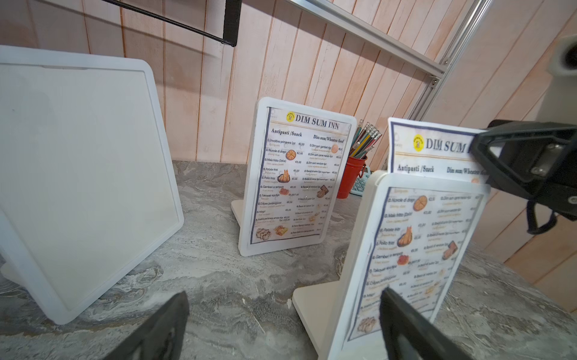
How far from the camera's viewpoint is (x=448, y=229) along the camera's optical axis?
0.195 m

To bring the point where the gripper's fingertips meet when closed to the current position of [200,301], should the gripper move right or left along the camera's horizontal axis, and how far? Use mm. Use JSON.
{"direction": "left", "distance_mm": 100}

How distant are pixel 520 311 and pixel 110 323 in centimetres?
67.4

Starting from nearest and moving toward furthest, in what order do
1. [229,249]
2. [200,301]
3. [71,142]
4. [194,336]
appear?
[71,142]
[194,336]
[200,301]
[229,249]

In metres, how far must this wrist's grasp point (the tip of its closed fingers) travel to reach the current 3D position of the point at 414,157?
0.127

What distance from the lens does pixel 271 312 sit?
257 mm

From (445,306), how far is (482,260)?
0.266 metres

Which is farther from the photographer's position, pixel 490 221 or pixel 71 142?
pixel 490 221

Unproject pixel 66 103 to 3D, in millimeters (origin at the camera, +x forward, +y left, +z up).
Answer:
(165, 178, 62)

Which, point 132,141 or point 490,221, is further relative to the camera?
point 490,221

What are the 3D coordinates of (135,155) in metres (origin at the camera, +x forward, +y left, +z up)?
(0.232, 0.171, 0.031)

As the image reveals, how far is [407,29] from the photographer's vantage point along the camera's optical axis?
23.32 inches

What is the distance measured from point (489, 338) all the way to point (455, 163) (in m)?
0.351

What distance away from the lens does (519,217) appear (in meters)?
0.553

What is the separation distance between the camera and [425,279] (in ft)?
0.679

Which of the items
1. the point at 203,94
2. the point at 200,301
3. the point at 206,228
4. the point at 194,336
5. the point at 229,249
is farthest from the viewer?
the point at 203,94

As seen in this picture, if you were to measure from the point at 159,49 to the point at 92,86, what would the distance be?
27.1cm

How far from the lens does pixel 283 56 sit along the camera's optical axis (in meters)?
0.496

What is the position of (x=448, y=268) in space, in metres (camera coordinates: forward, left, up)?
(0.215, -0.177, -0.084)

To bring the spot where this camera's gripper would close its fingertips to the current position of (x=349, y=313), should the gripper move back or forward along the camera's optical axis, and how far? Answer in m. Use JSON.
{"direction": "forward", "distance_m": 0.084}

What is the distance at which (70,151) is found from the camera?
0.566 ft

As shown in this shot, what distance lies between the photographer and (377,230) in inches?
6.47

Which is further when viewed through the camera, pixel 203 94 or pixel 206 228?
pixel 203 94

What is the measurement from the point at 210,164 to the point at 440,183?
0.462 metres

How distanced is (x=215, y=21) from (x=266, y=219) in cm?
37.8

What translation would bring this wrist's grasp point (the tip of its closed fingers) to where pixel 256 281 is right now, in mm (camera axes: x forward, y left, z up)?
(190, 38, -79)

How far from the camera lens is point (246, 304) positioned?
0.846 ft
